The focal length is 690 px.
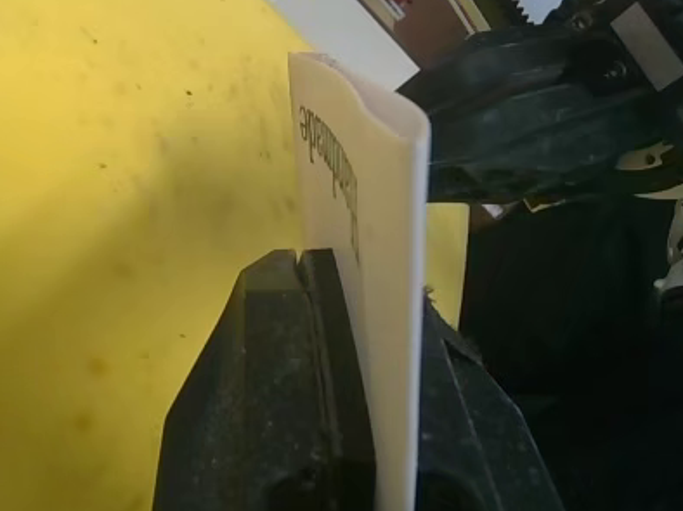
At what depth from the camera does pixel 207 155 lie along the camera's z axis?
0.807 feet

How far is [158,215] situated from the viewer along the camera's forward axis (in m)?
0.207

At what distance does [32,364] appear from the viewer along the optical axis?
0.146m

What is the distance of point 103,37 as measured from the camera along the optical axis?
0.237 m

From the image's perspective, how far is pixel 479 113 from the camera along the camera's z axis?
0.432ft

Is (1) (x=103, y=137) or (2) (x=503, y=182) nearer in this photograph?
(2) (x=503, y=182)

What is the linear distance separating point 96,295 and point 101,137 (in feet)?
0.197

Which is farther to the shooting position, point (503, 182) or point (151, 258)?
point (151, 258)

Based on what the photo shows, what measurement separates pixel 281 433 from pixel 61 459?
0.325ft

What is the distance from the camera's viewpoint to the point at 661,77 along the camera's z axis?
151 mm

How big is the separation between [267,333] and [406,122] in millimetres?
25

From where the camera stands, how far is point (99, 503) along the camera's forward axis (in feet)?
0.464

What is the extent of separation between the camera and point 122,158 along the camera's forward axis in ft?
0.684

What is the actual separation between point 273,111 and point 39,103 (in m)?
0.129

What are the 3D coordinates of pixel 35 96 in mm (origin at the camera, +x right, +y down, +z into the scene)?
(-91, -47, 194)

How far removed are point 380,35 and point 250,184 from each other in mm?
438

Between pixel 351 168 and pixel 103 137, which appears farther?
pixel 103 137

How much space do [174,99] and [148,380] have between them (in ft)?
0.400

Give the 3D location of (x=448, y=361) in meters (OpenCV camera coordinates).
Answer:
(0.010, 0.010, 0.069)

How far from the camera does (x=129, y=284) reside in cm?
18.2

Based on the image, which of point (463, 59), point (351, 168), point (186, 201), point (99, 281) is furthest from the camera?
point (186, 201)

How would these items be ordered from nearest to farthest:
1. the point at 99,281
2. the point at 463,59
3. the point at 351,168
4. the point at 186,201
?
1. the point at 351,168
2. the point at 463,59
3. the point at 99,281
4. the point at 186,201

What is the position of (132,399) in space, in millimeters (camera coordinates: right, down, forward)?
(-50, 35, 162)
